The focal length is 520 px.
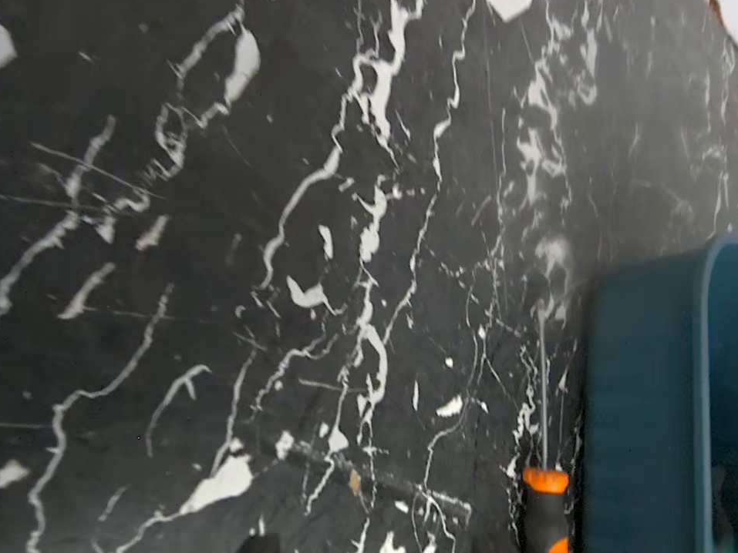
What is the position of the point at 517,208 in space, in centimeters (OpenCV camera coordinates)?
(7.6, -3.3, 26.3)

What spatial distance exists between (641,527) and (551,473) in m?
0.047

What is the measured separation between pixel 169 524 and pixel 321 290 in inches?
3.30

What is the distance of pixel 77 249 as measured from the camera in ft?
0.484

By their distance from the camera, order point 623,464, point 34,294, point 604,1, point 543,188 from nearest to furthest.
point 34,294
point 623,464
point 543,188
point 604,1

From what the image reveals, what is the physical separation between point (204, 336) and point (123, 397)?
28mm

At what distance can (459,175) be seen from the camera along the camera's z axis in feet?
0.787

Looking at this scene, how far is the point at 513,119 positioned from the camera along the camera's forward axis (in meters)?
0.268

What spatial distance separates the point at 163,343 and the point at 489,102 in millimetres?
187

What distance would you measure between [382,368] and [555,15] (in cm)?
22.8

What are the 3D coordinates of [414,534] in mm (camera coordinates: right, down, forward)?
(18, 94, 202)

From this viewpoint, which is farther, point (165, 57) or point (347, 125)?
point (347, 125)

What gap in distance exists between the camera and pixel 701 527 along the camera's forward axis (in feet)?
0.693

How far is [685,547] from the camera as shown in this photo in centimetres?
21.5

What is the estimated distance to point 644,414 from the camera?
0.240m

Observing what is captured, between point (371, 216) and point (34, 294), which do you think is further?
point (371, 216)

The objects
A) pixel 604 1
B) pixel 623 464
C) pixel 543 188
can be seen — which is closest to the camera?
pixel 623 464

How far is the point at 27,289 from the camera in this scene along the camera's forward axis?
140 mm

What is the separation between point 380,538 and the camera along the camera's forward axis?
0.194m

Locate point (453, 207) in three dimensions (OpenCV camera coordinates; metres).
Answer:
(0.039, -0.030, 0.236)

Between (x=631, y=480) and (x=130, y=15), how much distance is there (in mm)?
268

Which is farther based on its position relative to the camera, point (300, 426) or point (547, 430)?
point (547, 430)

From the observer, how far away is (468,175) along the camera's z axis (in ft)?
0.802
